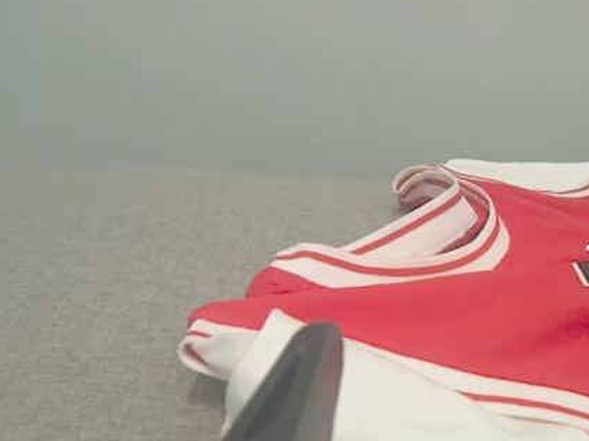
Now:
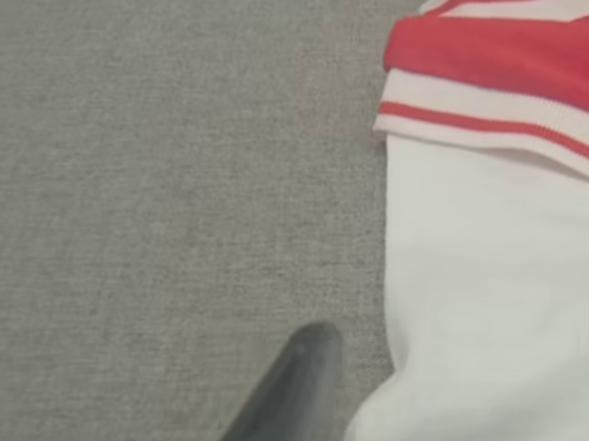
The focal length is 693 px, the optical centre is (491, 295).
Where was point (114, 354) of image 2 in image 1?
out of view
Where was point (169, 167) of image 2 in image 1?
out of view
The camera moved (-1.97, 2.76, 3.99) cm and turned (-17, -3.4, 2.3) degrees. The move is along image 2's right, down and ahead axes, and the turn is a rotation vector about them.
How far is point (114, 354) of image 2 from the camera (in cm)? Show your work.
Match in image 1: out of view, so can't triangulate
Estimated depth ≈ 14.6 cm
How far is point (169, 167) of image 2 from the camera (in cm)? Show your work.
Match in image 1: out of view, so can't triangulate
Estimated depth ≈ 17.9 cm
